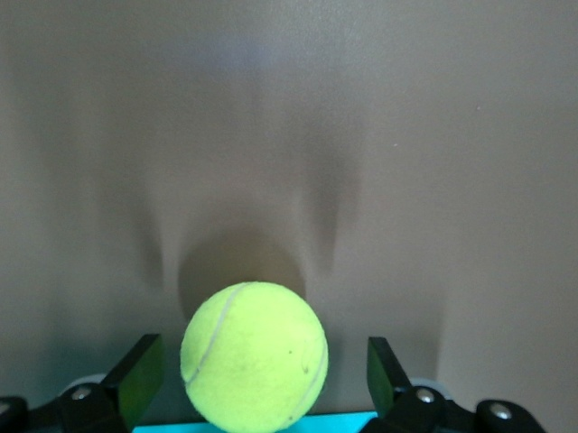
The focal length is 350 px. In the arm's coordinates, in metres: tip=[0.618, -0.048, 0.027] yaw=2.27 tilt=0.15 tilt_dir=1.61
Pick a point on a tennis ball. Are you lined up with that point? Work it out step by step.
Tennis ball: pixel (254, 349)
Where the gripper would land: (268, 345)
Error right in the picture ≈ -0.007 m
Error up in the picture ≈ 0.010 m
Picture right, in the arm's axes = (cos(yaw), sin(yaw)) = (cos(2.27), sin(2.27)) = (-0.644, 0.765)
Picture up, in the arm's axes = (-sin(yaw), cos(yaw)) = (-0.765, -0.644)
Move = error right × picture right + error up × picture up = -0.007 × (-0.644, 0.765) + 0.010 × (-0.765, -0.644) = (-0.003, -0.012) m
Goal = tip + move = (0.618, -0.048) + (-0.003, -0.012) = (0.615, -0.060) m
Length of the move = √((-0.003)² + (-0.012)²) = 0.012 m
Lined up (within 0.02 m)? 0.012 < 0.02, so yes
